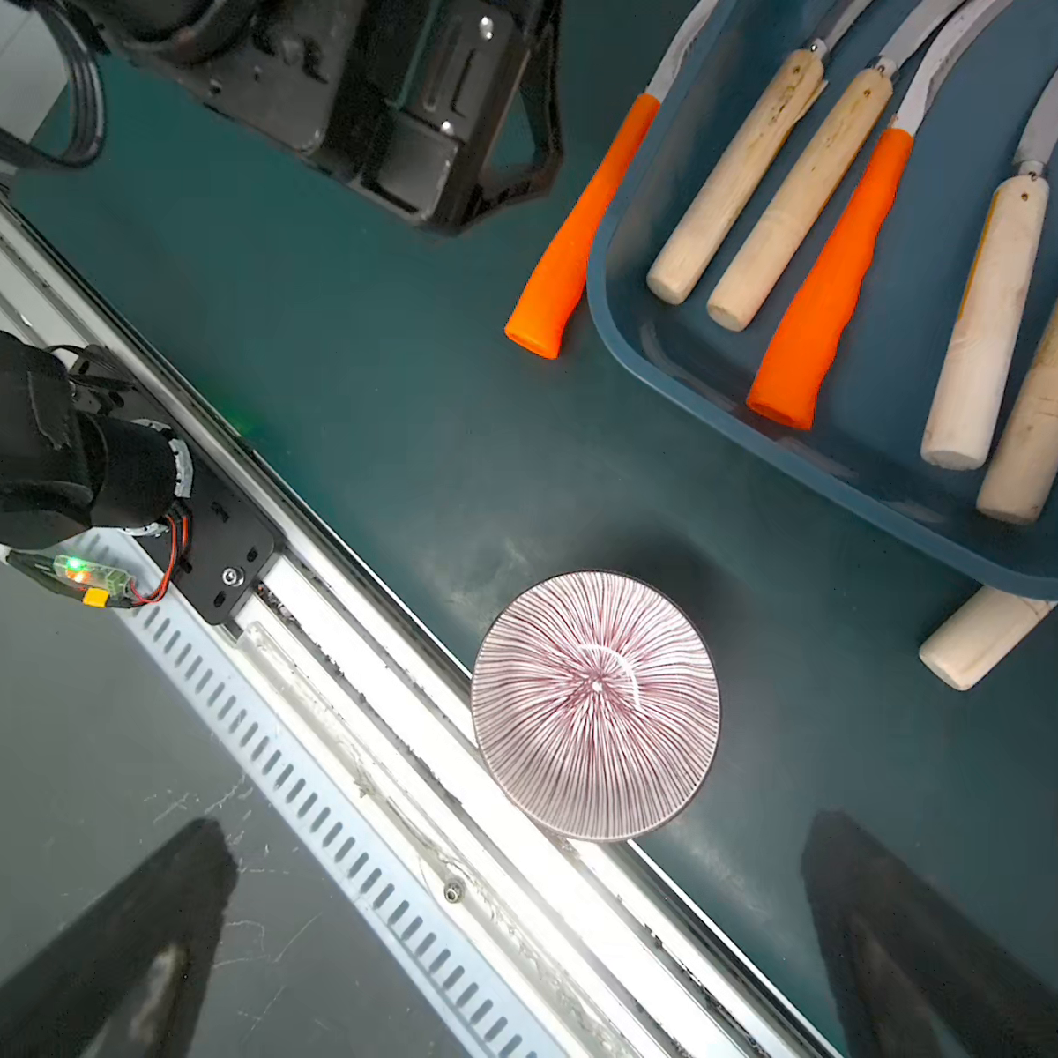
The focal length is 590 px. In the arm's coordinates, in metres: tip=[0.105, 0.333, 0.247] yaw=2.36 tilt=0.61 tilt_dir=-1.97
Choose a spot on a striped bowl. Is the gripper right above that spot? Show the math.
Striped bowl: pixel (599, 707)
Going straight down, the gripper lands at: (609, 667)
Offset right in the image ≈ -0.006 m
Offset up in the image ≈ -0.018 m
Image right, in the arm's axes = (cos(yaw), sin(yaw)) = (cos(2.36), sin(2.36)) = (-0.710, 0.704)
Image up, in the arm's axes = (-sin(yaw), cos(yaw)) = (-0.704, -0.710)
Move = offset right × image right + offset up × image up = -0.006 × (-0.710, 0.704) + (-0.018) × (-0.704, -0.710) = (0.017, 0.009) m
Goal = tip + move = (0.105, 0.333) + (0.017, 0.009) = (0.122, 0.342) m
Length of the move = √(0.017² + 0.009²) = 0.019 m
Lined up (within 0.02 m)? 0.019 < 0.02, so yes
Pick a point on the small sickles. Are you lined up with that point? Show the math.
Small sickles: pixel (828, 275)
Going straight down, the gripper lands at: (609, 667)
Offset right in the image ≈ 0.106 m
Offset up in the image ≈ 0.180 m
Image right, in the arm's axes = (cos(yaw), sin(yaw)) = (cos(2.36), sin(2.36)) = (-0.710, 0.704)
Image up, in the arm's axes = (-sin(yaw), cos(yaw)) = (-0.704, -0.710)
Move = offset right × image right + offset up × image up = 0.106 × (-0.710, 0.704) + 0.180 × (-0.704, -0.710) = (-0.202, -0.053) m
Goal = tip + move = (0.105, 0.333) + (-0.202, -0.053) = (-0.097, 0.280) m
Length of the move = √((-0.202)² + (-0.053)²) = 0.209 m
Lined up (within 0.02 m)? 0.209 ≥ 0.02, so no
